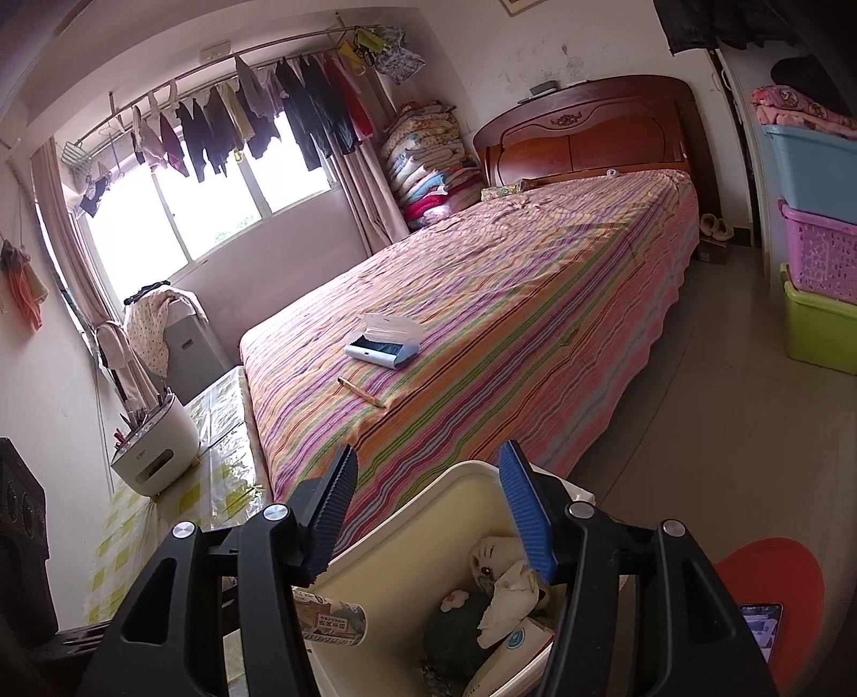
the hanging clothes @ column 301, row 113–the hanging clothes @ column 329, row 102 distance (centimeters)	23
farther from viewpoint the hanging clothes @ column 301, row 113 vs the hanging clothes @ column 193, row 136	hanging clothes @ column 301, row 113
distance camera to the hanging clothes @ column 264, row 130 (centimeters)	164
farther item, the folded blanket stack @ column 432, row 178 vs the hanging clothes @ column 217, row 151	folded blanket stack
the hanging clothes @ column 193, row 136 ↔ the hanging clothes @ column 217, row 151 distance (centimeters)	25
